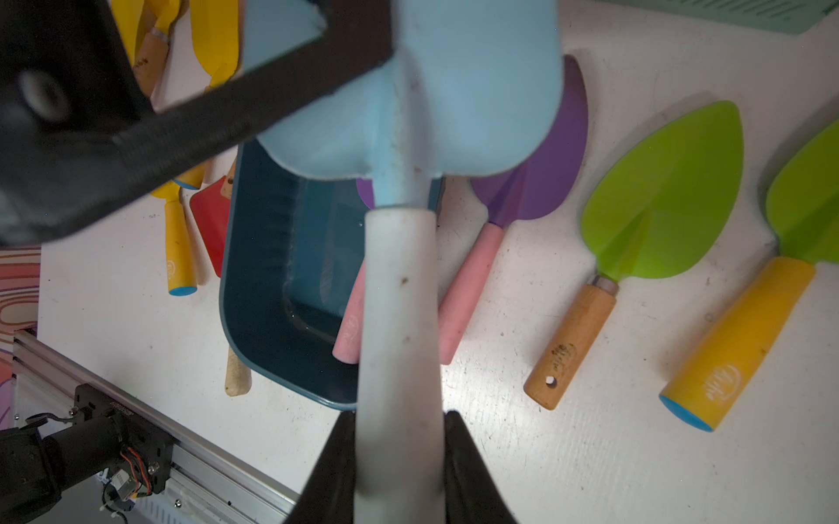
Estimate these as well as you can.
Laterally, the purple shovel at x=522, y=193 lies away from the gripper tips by 9 centimeters to the right.
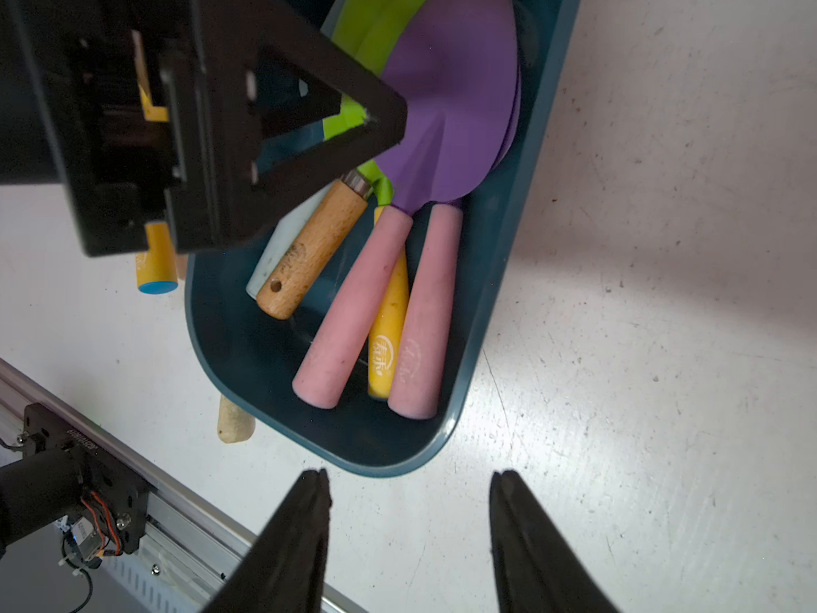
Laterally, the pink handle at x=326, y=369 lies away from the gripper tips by 5 centimeters to the left.
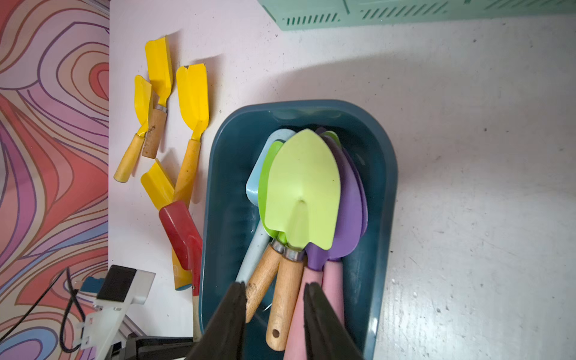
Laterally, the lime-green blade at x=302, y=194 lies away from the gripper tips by 2 centimeters to the right.
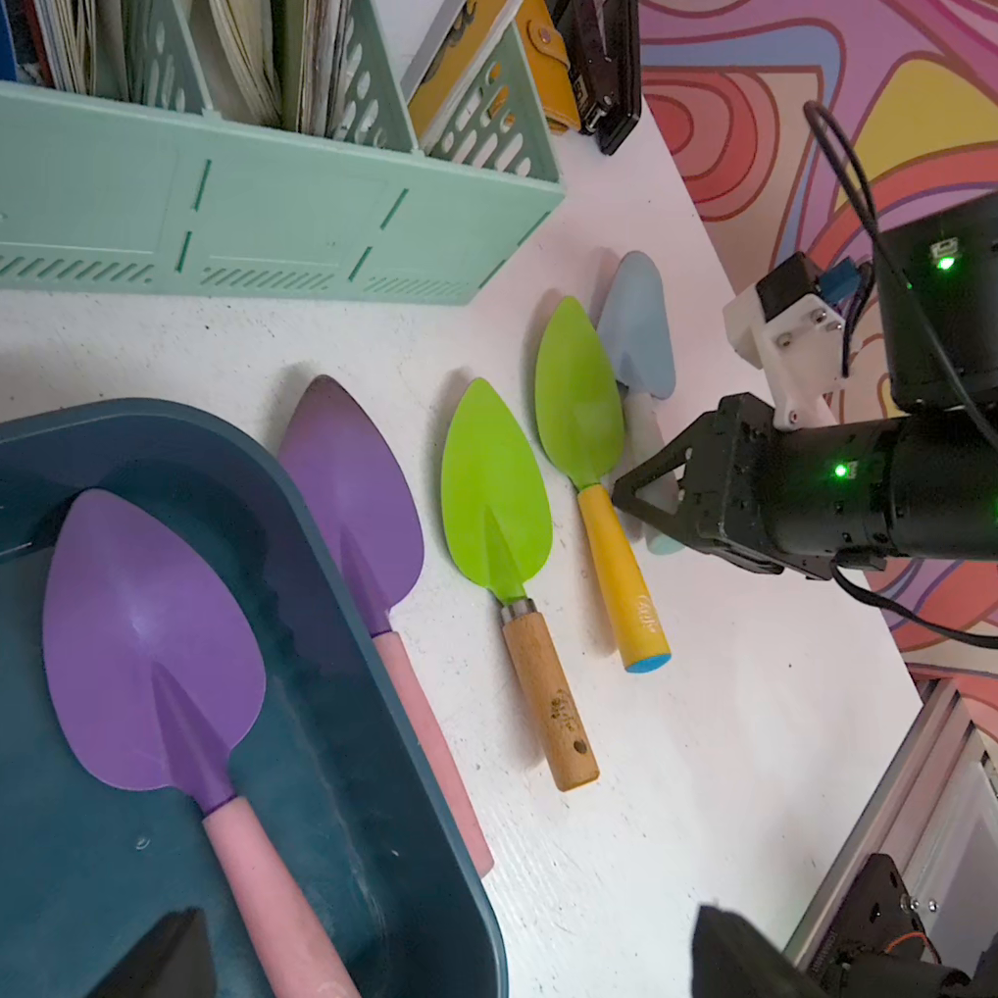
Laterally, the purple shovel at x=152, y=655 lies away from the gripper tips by 11 centimeters to the left.
